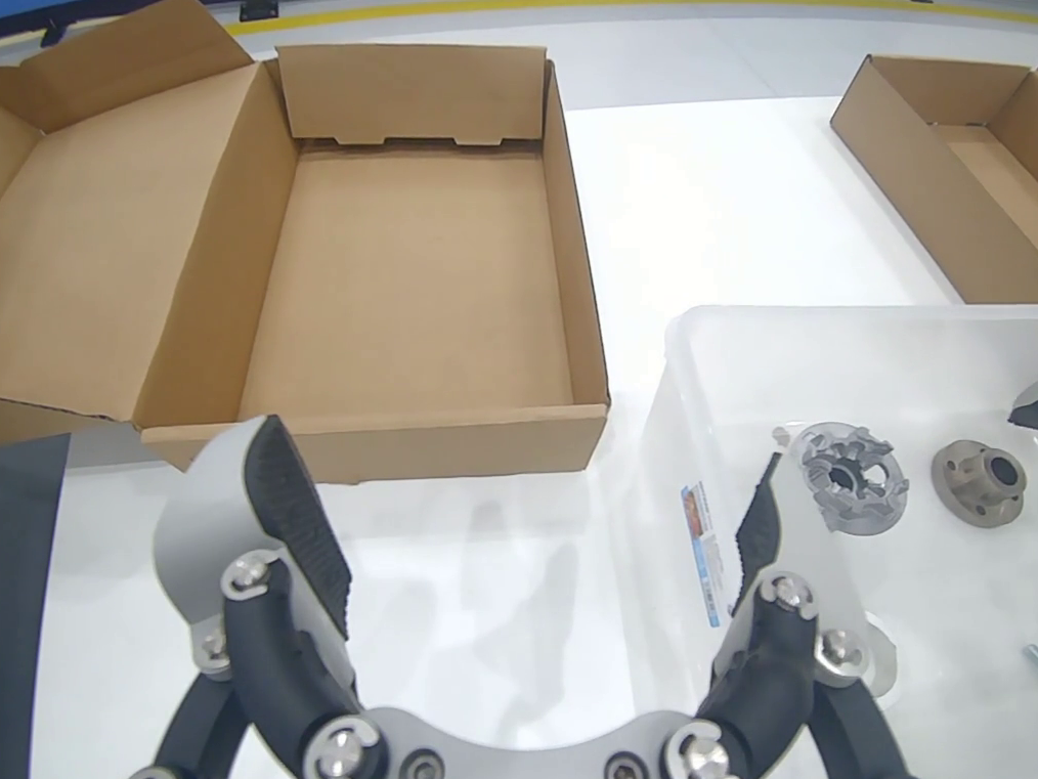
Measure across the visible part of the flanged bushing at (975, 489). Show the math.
Actual size ≈ 4.6 cm
Edge pixels: (965, 521), (990, 446)
Size in the image = √((990 − 965)² + (521 − 446)²) = 79 px
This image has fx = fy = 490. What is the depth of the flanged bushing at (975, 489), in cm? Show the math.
Depth = focal length × actual size / size in the image = 490 × 4.6 / 79 = 28.5 cm
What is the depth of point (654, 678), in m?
0.239
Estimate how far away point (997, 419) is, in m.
0.308
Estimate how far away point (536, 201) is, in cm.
38.3
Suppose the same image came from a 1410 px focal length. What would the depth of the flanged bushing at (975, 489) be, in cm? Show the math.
Depth = focal length × actual size / size in the image = 1410 × 4.6 / 79 = 82.1 cm
